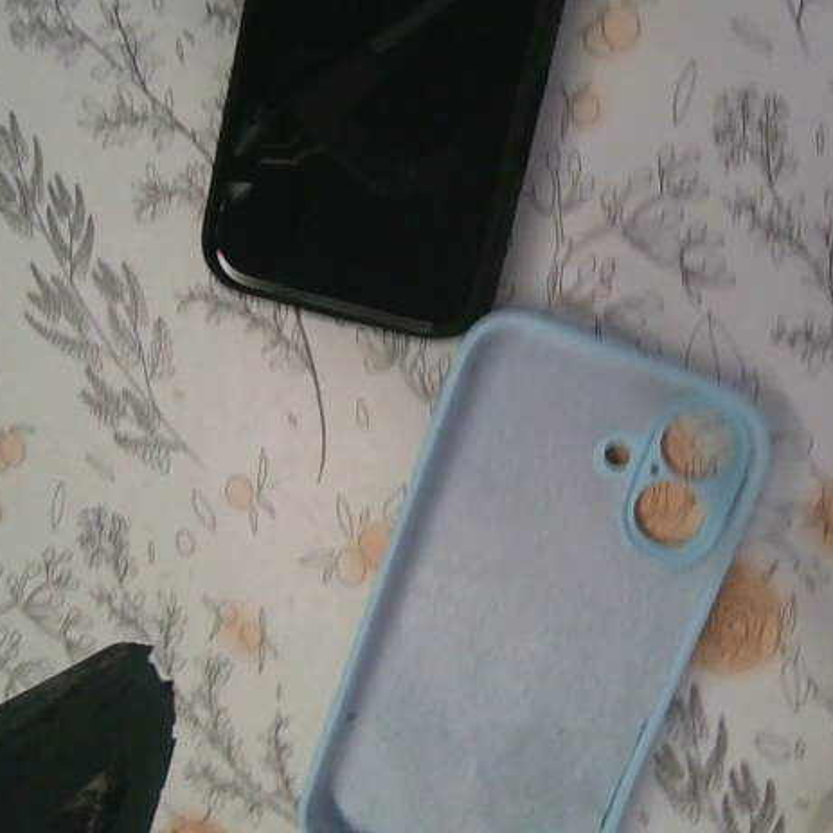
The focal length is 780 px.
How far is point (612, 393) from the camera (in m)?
0.187
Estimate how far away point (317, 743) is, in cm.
20.7
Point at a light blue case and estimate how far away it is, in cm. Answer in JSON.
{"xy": [538, 609], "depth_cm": 19.5}
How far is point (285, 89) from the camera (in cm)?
18.7
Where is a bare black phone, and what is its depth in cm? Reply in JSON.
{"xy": [389, 58], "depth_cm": 18.4}
